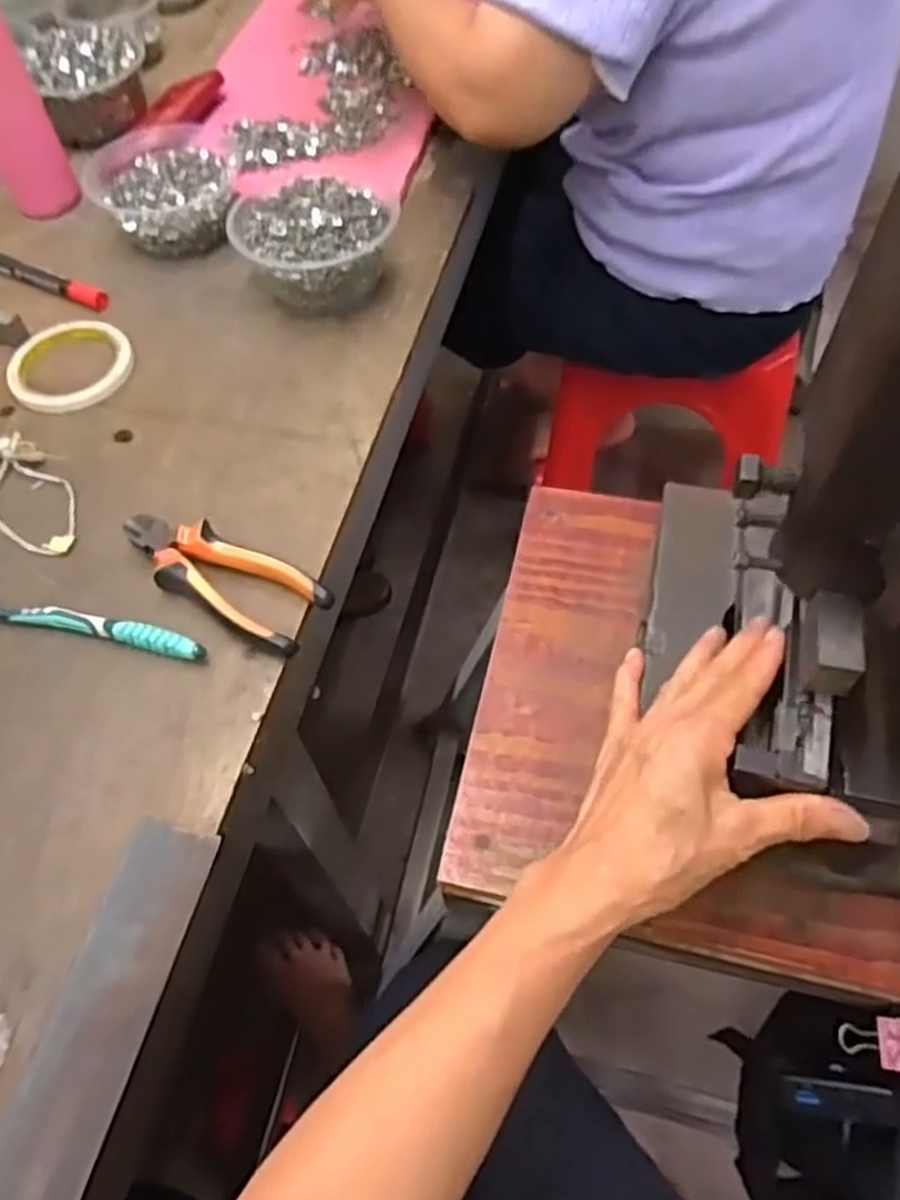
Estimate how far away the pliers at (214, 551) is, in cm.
53.1
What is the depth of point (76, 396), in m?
0.658
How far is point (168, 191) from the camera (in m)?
0.722
